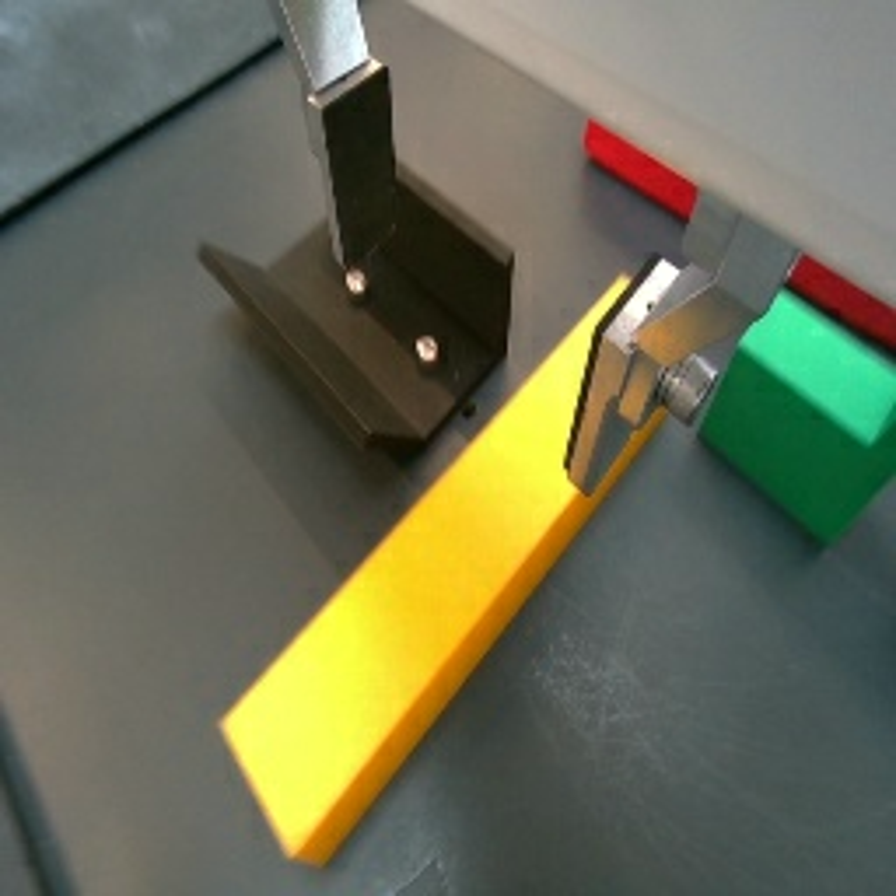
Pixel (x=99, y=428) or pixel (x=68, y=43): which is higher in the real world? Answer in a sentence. Of pixel (x=99, y=428) and pixel (x=68, y=43), pixel (x=68, y=43) is higher.
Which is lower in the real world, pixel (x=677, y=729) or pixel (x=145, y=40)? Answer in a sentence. The one that's lower is pixel (x=677, y=729).
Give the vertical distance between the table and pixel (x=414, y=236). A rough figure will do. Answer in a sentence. Pixel (x=414, y=236) is 3 cm above the table.
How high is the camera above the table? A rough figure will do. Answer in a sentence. The lens's height over the table is 21 cm.
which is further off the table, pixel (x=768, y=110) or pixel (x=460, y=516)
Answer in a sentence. The one that's higher is pixel (x=768, y=110).
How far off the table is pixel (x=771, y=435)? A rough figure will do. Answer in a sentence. Relative to the table, the height of pixel (x=771, y=435) is 2 cm.
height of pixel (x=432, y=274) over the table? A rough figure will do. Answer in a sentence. Measured up from the table, pixel (x=432, y=274) is at 2 cm.
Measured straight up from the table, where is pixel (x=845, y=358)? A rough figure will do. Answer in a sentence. Relative to the table, the height of pixel (x=845, y=358) is 4 cm.
